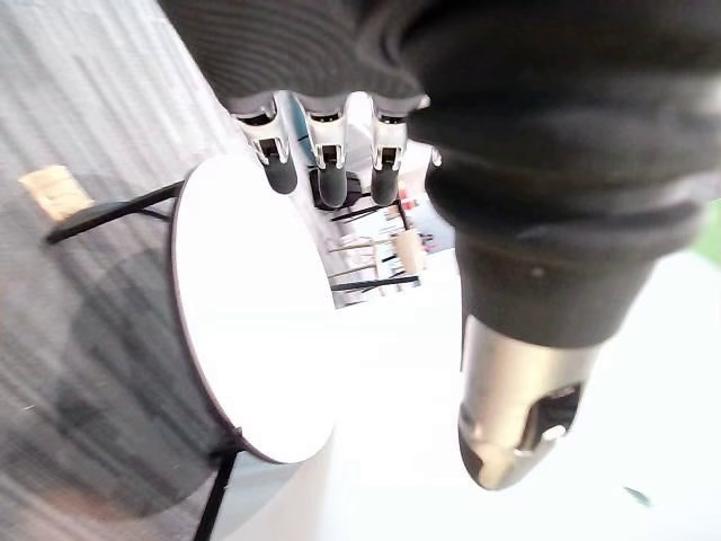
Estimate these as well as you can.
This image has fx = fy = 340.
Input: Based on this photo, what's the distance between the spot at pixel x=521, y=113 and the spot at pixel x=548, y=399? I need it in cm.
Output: 6.9 centimetres
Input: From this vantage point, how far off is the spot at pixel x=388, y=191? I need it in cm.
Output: 19.1 centimetres
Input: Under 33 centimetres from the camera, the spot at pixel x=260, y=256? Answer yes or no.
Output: No
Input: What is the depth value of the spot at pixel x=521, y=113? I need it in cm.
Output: 4.7 centimetres
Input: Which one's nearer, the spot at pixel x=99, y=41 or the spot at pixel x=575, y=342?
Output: The spot at pixel x=575, y=342
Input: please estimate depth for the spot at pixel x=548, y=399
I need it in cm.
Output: 8.5 centimetres
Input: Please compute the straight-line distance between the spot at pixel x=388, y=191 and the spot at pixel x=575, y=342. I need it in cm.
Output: 14.3 centimetres
